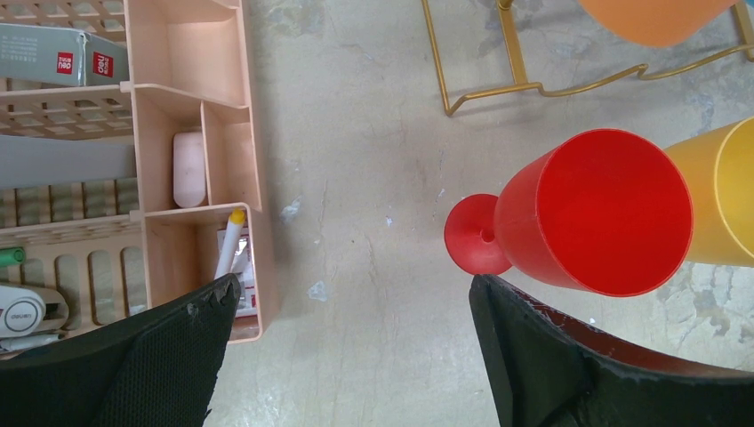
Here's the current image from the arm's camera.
Q1. Looking at the yellow cup at (713, 157), would the compartment organiser at (179, 68) have to come closer to the camera or go farther from it to end up there?
(A) closer
(B) farther
A1. A

Q2. The yellow cup at (713, 157) stays where it is. Does the compartment organiser at (179, 68) need to move up or down in the image to get there?
(A) down
(B) up
A2. A

Q3. Select right or left: which side of the gripper is the compartment organiser at (179, 68) on in the image?
(A) right
(B) left
A3. B

Q4. In the wrist camera image, does the compartment organiser at (179, 68) need to be moved right or left to be at the yellow cup at (713, 157)?
(A) left
(B) right
A4. B

